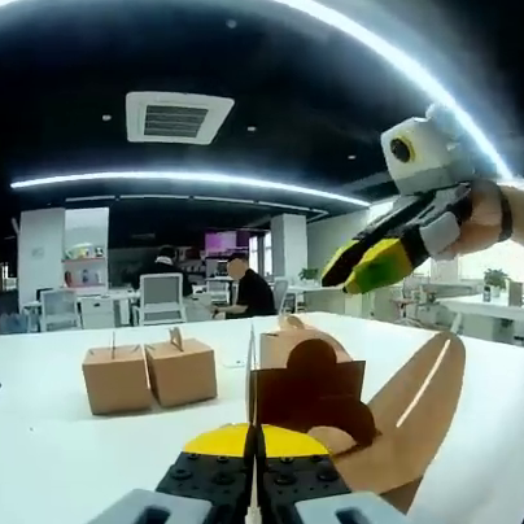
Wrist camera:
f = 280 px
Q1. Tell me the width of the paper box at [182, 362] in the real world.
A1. 0.103 metres

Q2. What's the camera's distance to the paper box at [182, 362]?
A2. 0.398 metres

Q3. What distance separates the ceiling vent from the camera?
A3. 1.977 metres

